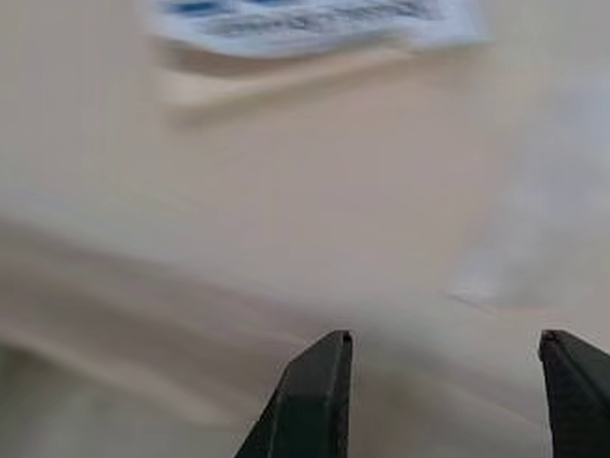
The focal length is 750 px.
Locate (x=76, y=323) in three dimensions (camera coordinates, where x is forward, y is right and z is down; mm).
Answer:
(430, -125, 53)

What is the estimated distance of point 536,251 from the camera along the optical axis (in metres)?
0.306

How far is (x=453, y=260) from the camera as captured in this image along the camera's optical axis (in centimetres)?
31.2

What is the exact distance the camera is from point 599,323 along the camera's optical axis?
0.957 ft

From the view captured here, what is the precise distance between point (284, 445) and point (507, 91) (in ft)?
0.929

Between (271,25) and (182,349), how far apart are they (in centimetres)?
17.4

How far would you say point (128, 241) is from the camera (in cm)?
34.5

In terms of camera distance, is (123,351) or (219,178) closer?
(219,178)

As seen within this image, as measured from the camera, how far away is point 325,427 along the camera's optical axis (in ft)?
0.268

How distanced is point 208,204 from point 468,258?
0.117 m

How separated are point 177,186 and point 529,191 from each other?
156 millimetres

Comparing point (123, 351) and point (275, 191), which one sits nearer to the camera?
point (275, 191)

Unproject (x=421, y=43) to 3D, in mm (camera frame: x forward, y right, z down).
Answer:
(338, 53, -83)

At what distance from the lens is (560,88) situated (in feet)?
1.080

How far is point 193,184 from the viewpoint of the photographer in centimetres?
34.5

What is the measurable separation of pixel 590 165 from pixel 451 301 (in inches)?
3.31

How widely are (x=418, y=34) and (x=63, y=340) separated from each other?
0.289 meters

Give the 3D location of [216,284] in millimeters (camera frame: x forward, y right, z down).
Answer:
(338, -39, 25)

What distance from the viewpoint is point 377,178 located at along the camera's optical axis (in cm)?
33.0

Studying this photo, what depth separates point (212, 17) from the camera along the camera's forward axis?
33.8 cm

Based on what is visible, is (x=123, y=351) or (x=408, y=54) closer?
(x=408, y=54)
